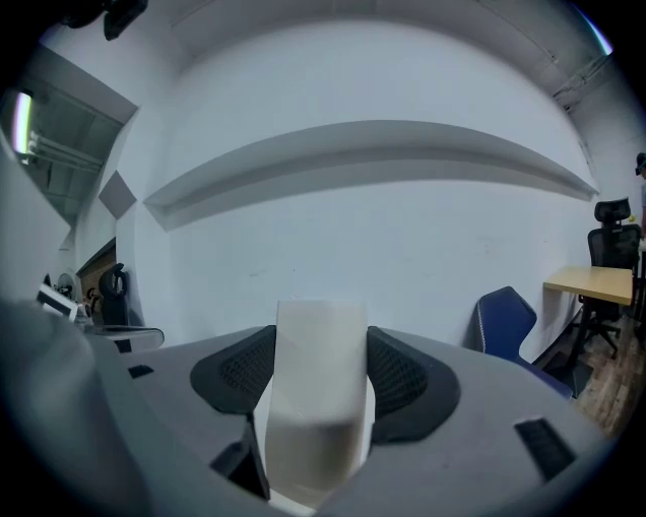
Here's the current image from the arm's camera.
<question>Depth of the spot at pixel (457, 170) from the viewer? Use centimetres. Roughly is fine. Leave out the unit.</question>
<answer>45</answer>
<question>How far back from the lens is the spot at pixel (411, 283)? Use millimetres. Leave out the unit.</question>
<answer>491</answer>
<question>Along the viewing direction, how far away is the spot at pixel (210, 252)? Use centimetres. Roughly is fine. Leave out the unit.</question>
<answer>57</answer>
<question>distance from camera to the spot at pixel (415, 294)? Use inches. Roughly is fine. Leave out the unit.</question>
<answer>19</answer>
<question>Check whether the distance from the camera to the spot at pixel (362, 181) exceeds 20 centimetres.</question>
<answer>Yes.</answer>
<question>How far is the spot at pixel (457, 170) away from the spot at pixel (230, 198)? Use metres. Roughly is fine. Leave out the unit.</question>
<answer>0.93</answer>
